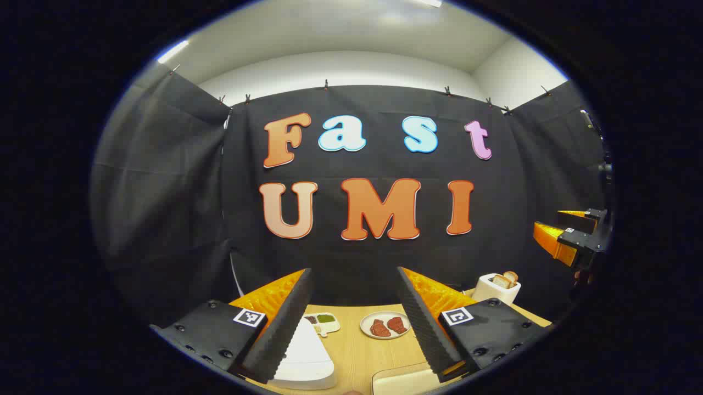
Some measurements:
From the camera, how far is the small sauce dish at [323, 321]?
Approximately 55.3 centimetres
quick q: the point at [363, 304] under 30 centimetres from the cam?
No
Would you say the plate at [385, 325] or the point at [238, 263] is farther from the camera?
The point at [238, 263]
